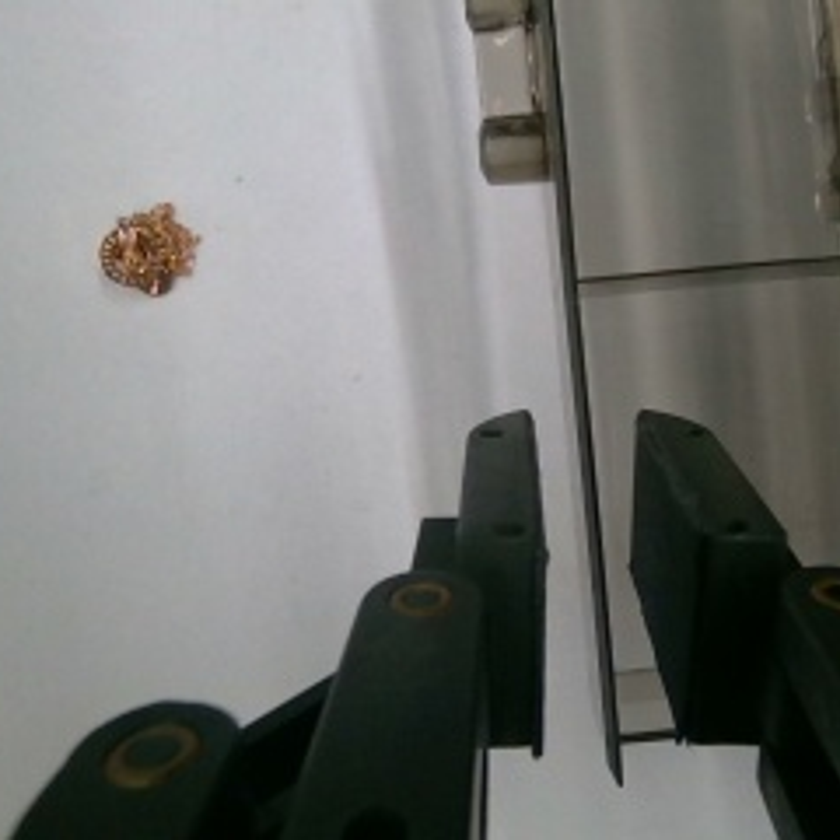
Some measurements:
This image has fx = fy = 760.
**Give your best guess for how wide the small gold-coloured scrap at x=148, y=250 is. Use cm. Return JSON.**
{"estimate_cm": 1.8}

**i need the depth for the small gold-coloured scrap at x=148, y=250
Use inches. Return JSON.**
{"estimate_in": 6.5}

